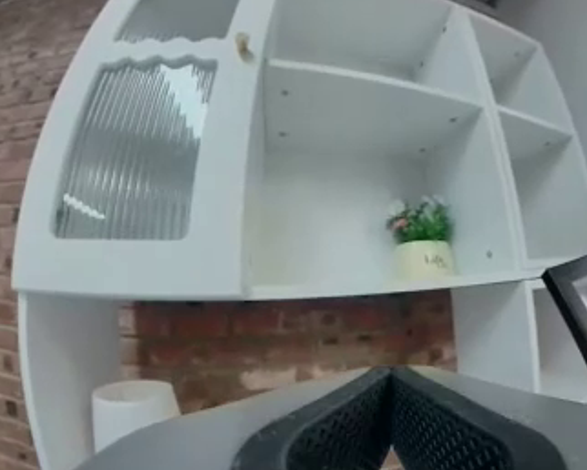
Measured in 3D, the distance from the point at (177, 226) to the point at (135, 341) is 42.6 centimetres.
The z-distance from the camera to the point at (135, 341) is 58.4 centimetres.
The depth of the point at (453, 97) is 39.1 centimetres.
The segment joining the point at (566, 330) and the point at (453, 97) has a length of 60.9 centimetres.
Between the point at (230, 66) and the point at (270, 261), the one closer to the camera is the point at (230, 66).
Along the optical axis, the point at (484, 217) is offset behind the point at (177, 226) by 9.8 centimetres.
